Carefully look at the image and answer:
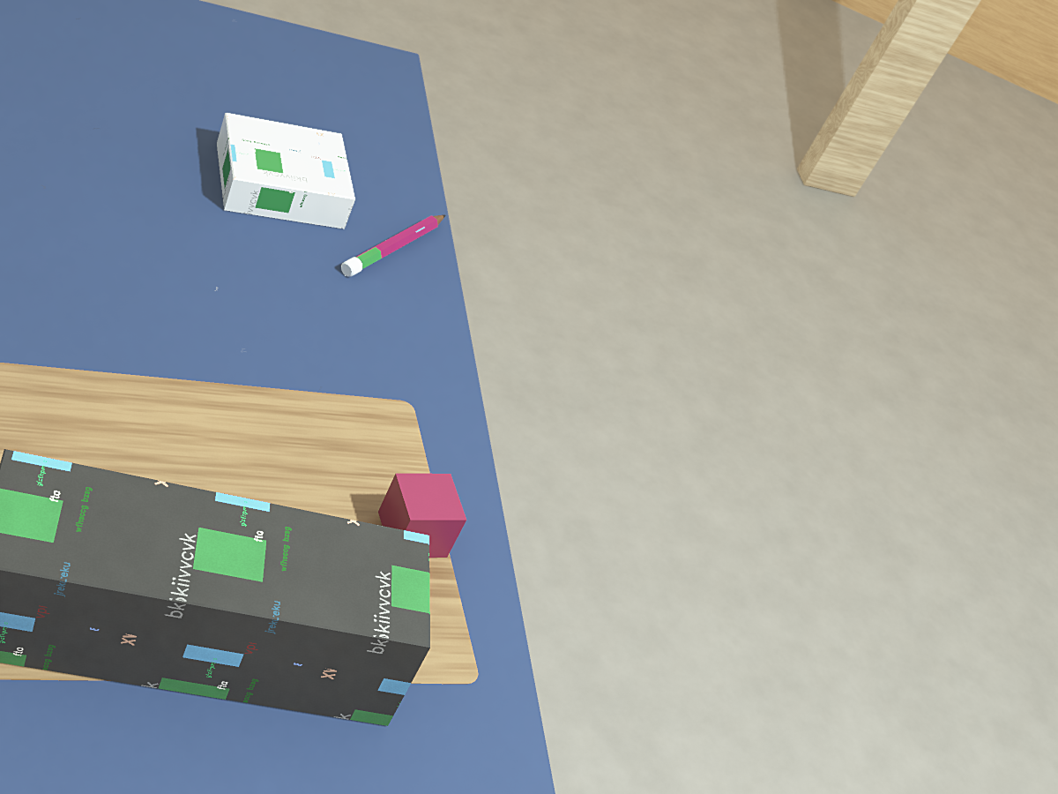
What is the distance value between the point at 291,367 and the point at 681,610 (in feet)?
3.57

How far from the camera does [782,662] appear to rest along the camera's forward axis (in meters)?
1.87

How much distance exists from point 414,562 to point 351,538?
1.31 inches

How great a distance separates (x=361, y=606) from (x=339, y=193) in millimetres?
379

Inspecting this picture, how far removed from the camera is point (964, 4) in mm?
2556

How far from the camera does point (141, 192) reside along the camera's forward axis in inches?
37.21

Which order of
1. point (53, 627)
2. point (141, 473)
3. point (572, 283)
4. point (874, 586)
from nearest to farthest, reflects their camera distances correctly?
point (53, 627) < point (141, 473) < point (874, 586) < point (572, 283)

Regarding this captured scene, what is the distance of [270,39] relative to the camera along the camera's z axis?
3.714 feet

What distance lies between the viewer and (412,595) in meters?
0.70

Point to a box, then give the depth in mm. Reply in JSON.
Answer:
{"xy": [284, 171], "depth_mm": 971}

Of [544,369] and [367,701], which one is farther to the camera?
[544,369]

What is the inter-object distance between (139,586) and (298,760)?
0.12 metres

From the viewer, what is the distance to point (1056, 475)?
7.913 ft

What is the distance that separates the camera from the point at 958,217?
9.661 feet

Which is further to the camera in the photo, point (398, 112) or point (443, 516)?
point (398, 112)

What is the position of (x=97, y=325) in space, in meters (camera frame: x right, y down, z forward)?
(-0.251, -0.042, 0.847)

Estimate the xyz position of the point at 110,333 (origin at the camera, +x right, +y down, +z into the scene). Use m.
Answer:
(-0.243, -0.037, 0.846)

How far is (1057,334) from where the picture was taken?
275.0 centimetres

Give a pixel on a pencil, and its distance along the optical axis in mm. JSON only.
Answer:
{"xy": [390, 245], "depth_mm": 986}
